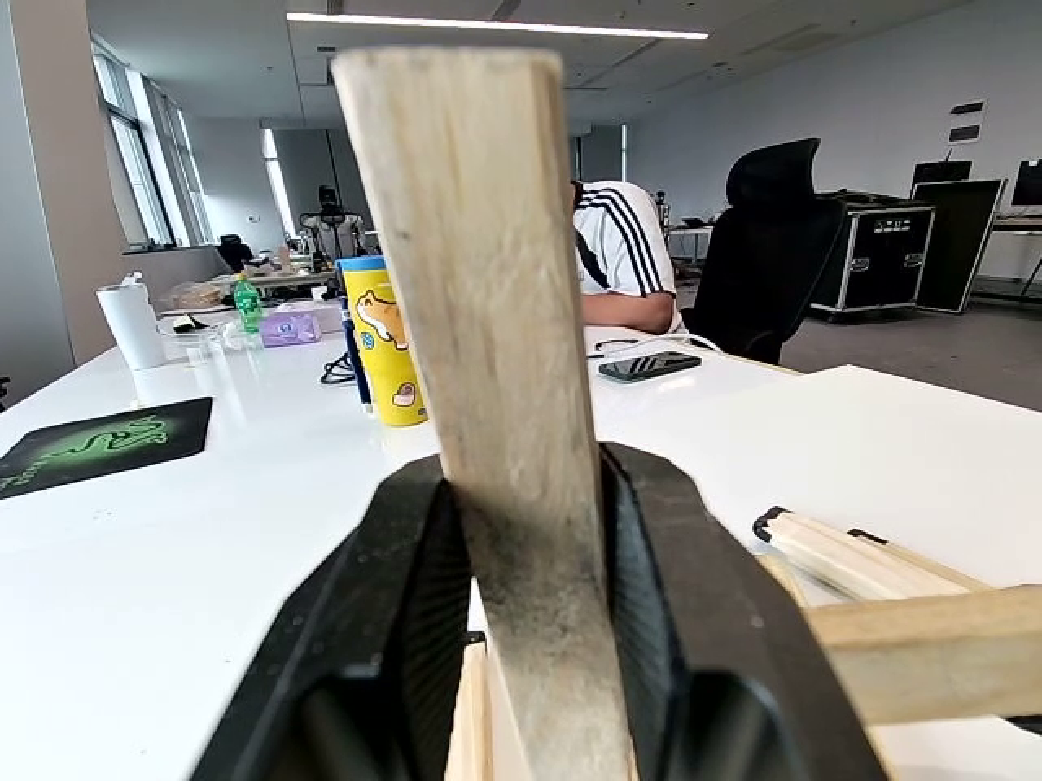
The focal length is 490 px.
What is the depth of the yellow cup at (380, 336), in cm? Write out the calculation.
Actual size ≈ 15.9 cm
Opposite edges: (361, 258), (403, 425)
Size in the image = √((403 - 361)² + (425 - 258)²) = 172 px
Depth = focal length · actual size / size in the image = 490 · 15.9 / 172 = 45.3 cm
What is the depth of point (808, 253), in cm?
114.9
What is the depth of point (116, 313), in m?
0.751
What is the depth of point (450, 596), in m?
0.070
